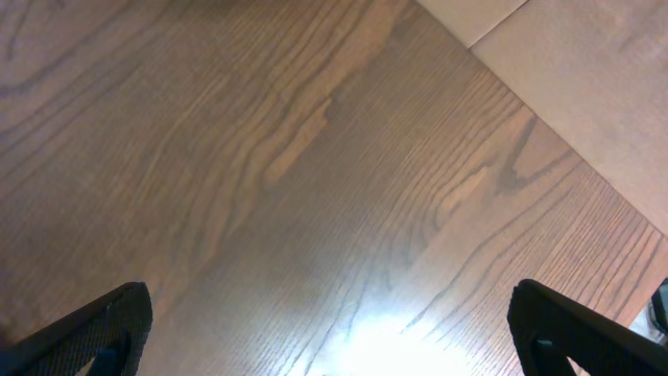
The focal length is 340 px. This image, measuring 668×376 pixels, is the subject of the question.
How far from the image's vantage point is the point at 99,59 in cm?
35.8

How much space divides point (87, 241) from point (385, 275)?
32.6 cm

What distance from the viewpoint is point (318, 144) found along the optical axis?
382mm

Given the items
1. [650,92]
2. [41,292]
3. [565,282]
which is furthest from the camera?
[565,282]

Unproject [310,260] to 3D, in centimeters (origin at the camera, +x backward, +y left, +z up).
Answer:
(-38.1, 2.3, -8.3)

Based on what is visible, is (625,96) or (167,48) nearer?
(625,96)

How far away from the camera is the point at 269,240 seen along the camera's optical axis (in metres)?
0.38

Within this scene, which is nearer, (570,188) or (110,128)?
(110,128)

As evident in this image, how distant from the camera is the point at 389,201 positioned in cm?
39.0

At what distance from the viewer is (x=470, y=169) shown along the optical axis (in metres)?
0.40

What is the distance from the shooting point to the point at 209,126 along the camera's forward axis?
37.0cm

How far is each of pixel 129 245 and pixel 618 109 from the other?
51.6 centimetres

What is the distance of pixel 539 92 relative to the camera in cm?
37.8

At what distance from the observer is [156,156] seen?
0.36 metres

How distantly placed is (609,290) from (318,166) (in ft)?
1.29

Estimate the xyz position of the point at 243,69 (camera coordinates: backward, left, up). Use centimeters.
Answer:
(-37.4, 9.6, 13.0)

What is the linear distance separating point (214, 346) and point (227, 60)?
0.32m

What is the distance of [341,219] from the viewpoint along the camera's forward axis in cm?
38.5

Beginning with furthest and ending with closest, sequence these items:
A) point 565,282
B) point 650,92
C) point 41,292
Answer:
point 565,282 > point 41,292 > point 650,92

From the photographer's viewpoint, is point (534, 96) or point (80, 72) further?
point (534, 96)

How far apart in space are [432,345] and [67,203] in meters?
0.43

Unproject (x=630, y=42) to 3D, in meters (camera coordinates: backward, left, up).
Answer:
(-0.270, -0.241, 0.116)

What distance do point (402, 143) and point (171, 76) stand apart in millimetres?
266
